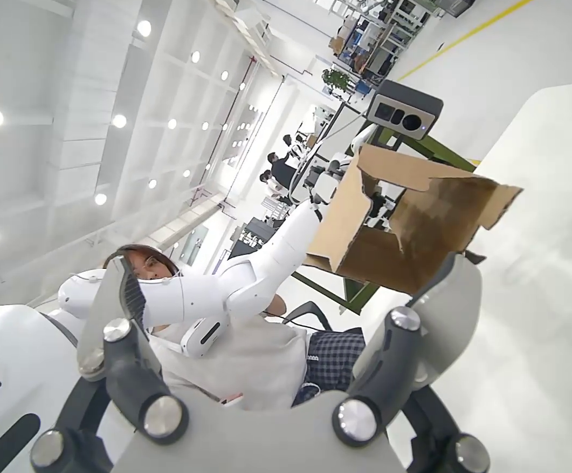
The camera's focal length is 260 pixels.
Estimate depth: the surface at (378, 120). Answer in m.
0.277
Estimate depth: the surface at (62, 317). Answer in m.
0.356
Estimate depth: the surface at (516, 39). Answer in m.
1.498
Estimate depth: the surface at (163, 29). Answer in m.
3.740
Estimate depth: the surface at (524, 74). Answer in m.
1.314
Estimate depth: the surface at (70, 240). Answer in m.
4.080
